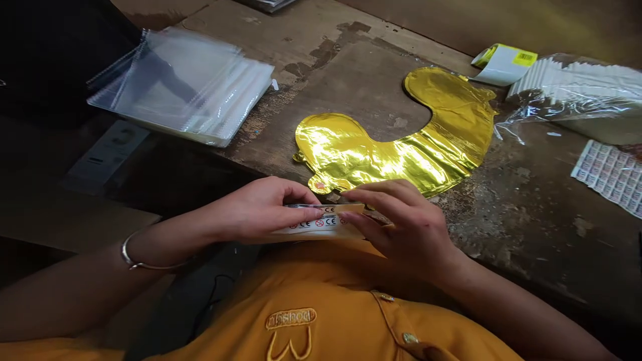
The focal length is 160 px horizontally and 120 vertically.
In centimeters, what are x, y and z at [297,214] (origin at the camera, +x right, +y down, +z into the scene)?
(-1.7, 4.5, 16.0)

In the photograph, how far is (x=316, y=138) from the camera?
269 millimetres

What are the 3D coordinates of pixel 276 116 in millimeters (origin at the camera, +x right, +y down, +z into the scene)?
(-67, -152, 281)

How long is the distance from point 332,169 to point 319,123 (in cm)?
11.3

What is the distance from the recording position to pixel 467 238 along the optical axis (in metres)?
0.262

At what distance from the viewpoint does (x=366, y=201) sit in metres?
0.150

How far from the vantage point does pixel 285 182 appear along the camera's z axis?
0.166 m

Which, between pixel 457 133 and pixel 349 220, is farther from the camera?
pixel 457 133

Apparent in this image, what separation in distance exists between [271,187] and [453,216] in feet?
1.015

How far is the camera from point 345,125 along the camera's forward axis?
28.7 centimetres

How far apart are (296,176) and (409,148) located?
0.687 ft

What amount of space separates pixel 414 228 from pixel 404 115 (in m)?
0.306

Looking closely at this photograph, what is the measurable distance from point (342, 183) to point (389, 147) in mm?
126

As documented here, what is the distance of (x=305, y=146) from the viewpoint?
262 mm

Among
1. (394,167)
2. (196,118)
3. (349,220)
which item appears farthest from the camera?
(394,167)

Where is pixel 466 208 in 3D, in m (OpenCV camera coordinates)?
(0.267, 0.064, 0.277)

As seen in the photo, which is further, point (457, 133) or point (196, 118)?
point (457, 133)

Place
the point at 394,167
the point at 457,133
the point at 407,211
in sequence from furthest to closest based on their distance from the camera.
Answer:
the point at 457,133 > the point at 394,167 > the point at 407,211

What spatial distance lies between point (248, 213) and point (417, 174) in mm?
276

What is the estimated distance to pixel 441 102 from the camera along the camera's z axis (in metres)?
0.324

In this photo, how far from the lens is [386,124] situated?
1.000 ft

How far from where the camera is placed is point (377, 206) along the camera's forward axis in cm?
14.3

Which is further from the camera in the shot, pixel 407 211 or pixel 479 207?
pixel 479 207
